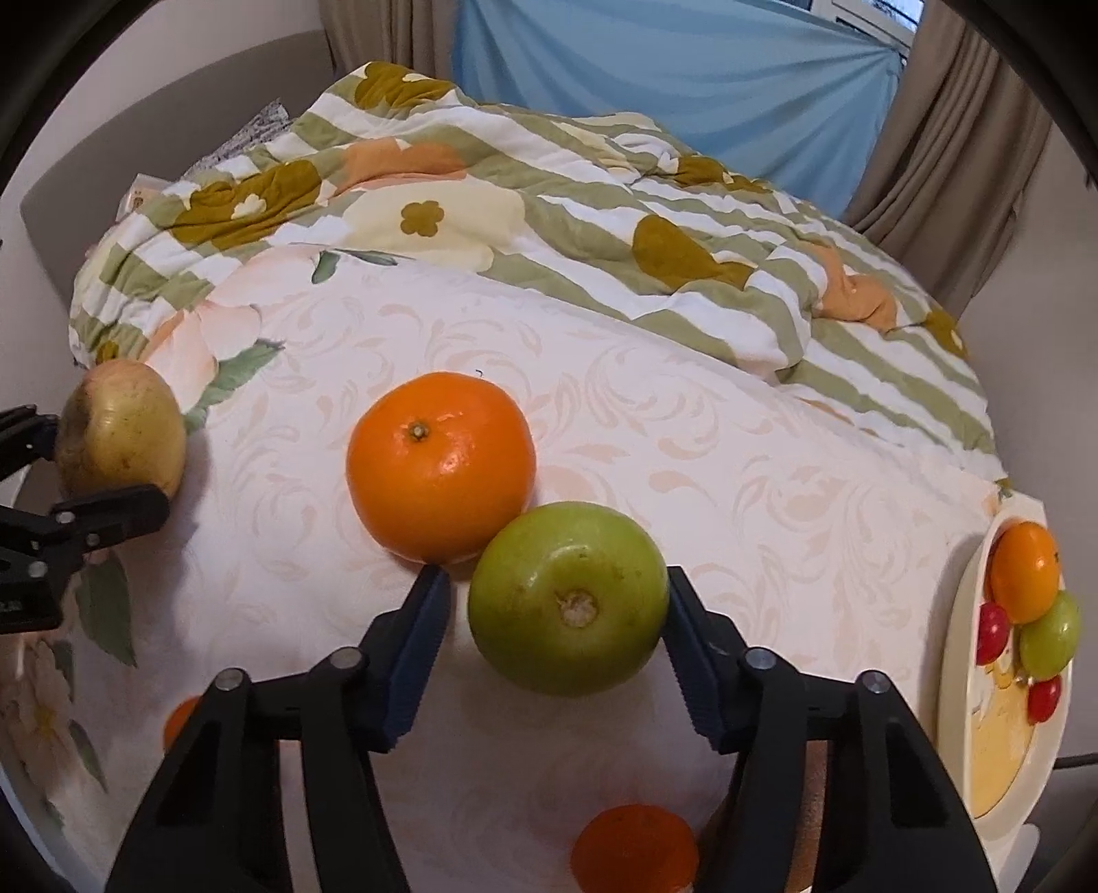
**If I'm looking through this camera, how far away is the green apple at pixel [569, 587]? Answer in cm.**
Approximately 9.2 cm

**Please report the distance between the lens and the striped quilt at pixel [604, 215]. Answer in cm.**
Approximately 52.0 cm

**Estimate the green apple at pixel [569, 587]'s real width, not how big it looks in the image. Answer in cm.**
Approximately 4.8 cm

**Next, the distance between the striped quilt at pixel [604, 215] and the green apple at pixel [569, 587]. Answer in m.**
Approximately 0.583 m

